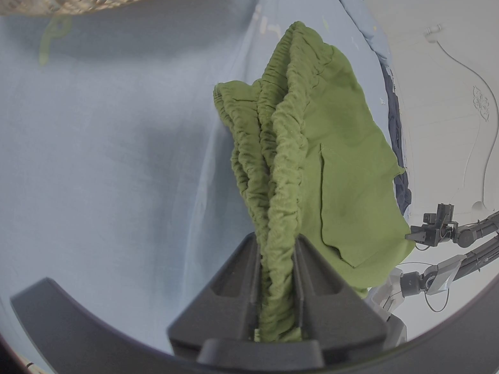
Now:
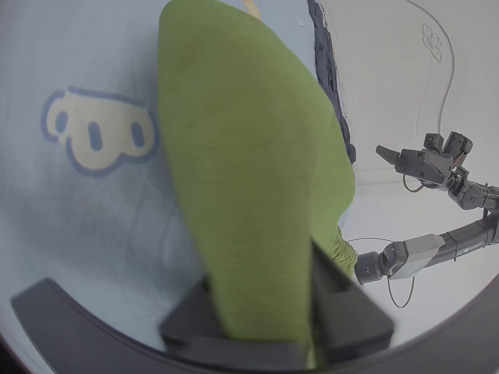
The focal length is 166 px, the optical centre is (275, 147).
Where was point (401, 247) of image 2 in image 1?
[435, 266]
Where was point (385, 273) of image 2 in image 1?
[423, 287]
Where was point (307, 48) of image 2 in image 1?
[385, 119]
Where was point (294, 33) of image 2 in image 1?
[380, 113]
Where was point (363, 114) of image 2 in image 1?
[420, 167]
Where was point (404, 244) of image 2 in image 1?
[438, 264]
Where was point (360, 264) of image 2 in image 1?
[404, 277]
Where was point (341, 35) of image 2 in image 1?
[406, 98]
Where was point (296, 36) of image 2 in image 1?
[380, 114]
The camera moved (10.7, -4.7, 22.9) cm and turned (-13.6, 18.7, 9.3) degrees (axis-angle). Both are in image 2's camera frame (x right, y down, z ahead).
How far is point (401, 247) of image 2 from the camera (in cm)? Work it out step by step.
Match in image 1: (435, 266)
Lens distortion: too large to triangulate
Depth by eye: about 32.2 cm
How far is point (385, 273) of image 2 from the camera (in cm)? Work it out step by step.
Match in image 1: (423, 287)
Lens distortion: too large to triangulate
Depth by eye: about 30.8 cm
